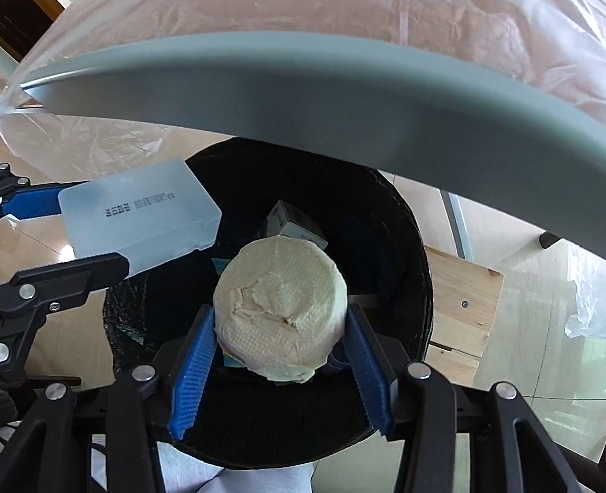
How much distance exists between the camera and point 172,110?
9.2 cm

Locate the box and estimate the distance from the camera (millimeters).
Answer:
(139, 216), 135 millimeters

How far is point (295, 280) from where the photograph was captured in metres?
0.109

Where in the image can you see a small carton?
(294, 226)

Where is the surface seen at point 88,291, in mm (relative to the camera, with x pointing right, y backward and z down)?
(-86, -102, 19)

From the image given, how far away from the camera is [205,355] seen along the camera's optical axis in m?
0.096

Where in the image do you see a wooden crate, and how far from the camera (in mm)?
[465,298], 375 mm

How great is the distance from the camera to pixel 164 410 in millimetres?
65

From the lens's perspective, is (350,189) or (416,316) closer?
(416,316)

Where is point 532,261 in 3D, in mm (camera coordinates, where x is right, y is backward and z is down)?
(713, -759, 50)

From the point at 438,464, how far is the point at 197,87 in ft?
0.356

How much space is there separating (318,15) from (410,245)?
13.0 centimetres

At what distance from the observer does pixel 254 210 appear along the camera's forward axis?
274mm

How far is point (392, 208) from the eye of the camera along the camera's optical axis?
178mm

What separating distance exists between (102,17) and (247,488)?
46.9cm

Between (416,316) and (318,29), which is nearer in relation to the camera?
(318,29)

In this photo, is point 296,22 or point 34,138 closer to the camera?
point 296,22

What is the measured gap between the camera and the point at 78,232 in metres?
0.118

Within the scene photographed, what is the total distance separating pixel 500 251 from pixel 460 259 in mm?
550

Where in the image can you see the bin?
(402, 253)

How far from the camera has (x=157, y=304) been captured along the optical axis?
0.794ft
